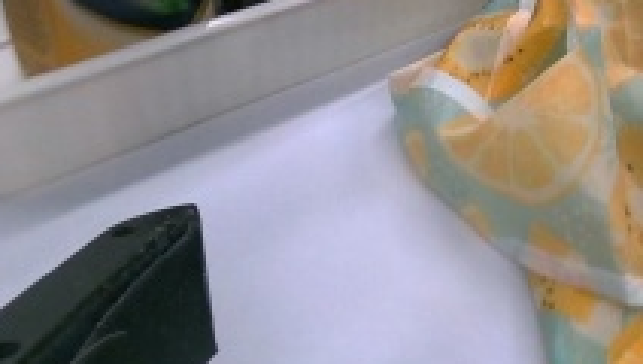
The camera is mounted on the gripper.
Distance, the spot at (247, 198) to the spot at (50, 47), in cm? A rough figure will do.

7 cm

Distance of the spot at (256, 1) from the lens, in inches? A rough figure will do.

10 in

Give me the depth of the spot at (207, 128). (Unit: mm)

231 mm

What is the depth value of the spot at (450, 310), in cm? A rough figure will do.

19 cm

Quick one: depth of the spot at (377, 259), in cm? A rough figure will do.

20 cm

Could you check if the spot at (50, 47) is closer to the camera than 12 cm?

No

